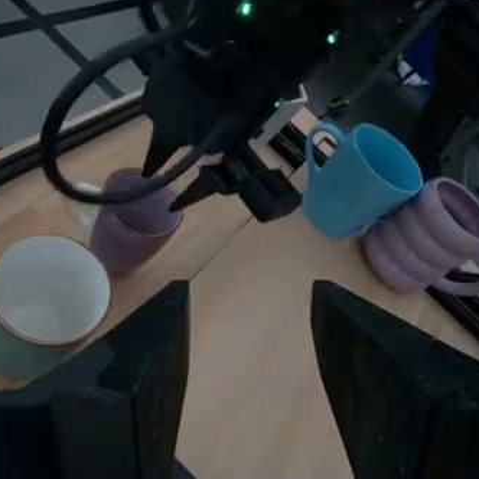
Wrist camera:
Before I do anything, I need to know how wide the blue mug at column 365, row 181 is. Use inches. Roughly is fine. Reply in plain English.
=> I'd put it at 4 in.
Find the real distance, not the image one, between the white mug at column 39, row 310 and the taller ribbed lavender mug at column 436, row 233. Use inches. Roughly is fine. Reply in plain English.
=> That's roughly 14 in.
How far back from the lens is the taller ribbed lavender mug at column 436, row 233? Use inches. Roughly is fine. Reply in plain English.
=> About 17 in.
